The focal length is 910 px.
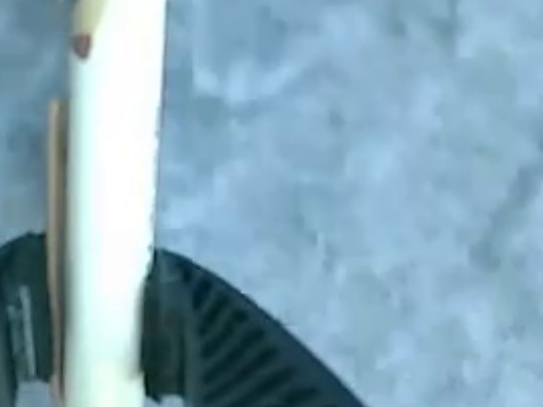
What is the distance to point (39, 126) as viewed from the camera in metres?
0.125

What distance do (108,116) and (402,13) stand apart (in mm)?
42

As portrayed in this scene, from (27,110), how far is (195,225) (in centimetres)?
3.0

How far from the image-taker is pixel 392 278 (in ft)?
0.469

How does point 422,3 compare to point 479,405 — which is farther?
point 479,405

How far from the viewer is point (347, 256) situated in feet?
0.461

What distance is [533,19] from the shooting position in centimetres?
12.5

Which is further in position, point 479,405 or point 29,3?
point 479,405

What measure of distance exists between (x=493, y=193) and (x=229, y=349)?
0.050 m

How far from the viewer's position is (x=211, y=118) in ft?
0.418

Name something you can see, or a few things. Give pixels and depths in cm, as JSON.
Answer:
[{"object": "cream pen", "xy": [124, 19], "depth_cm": 10.3}]

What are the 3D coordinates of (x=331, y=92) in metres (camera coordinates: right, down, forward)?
(0.008, -0.015, 0.127)

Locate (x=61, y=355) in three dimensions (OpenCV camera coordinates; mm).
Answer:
(-29, 21, 127)

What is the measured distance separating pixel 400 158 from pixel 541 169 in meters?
0.020

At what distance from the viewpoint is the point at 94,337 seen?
0.123 m

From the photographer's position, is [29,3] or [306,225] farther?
[306,225]

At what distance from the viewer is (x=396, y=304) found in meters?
0.145

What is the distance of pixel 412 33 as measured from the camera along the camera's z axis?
0.408ft
